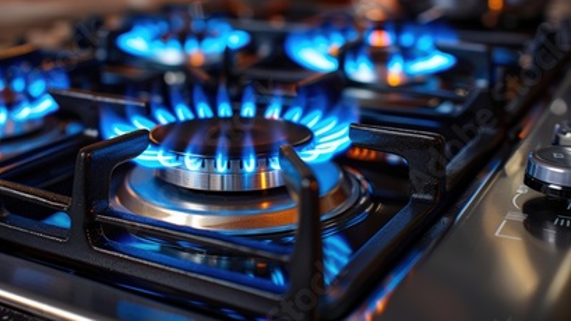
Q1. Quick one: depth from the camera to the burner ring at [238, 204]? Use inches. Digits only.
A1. 22.9

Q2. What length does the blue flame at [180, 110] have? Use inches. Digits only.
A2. 5.5

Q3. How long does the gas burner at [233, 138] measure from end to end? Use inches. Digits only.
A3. 4.7

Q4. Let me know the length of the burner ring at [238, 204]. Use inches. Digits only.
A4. 4.8

